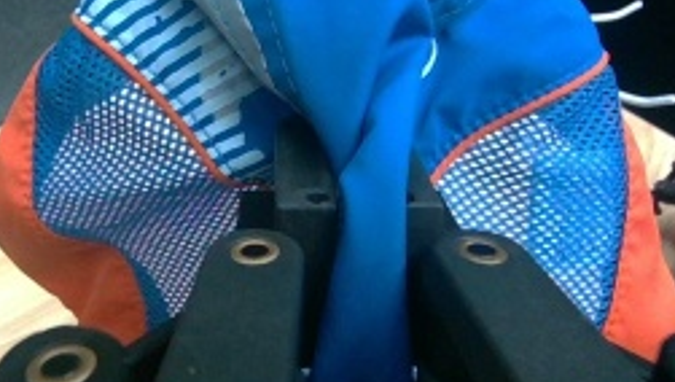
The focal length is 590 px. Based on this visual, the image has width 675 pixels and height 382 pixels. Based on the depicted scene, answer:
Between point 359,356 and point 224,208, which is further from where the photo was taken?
point 224,208

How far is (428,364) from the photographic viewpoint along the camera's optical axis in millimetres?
81

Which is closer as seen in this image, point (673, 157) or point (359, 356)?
point (359, 356)

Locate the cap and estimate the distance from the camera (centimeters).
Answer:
[410,73], 9.5 centimeters

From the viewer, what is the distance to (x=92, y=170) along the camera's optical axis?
102 millimetres

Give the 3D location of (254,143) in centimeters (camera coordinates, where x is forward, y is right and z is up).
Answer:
(10.2, -1.5, 0.8)

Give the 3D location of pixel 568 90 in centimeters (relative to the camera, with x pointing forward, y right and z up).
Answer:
(11.2, 4.3, 1.9)

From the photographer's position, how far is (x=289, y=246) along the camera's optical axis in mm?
75

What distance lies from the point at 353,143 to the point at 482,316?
36 mm

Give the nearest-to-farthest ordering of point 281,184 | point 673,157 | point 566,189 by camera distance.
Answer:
point 281,184
point 566,189
point 673,157

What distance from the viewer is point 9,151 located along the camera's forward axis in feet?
0.35

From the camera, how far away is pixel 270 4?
0.09 metres

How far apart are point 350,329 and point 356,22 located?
0.05 meters

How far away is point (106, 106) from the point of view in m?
0.10

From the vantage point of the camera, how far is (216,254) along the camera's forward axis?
73 millimetres

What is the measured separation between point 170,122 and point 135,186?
1.3 cm

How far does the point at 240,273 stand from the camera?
70mm
